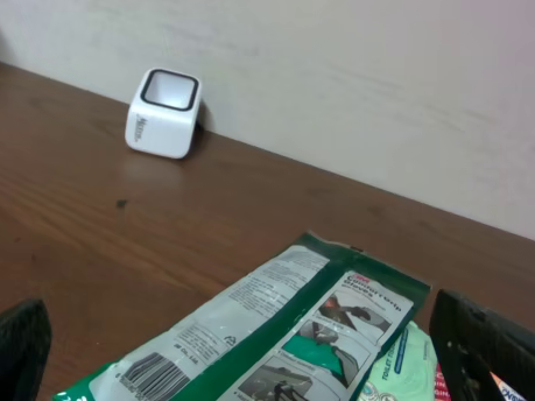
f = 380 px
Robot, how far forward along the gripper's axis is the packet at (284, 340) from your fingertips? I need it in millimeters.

129mm

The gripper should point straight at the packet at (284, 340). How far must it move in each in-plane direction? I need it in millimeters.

right by 36mm and down by 140mm

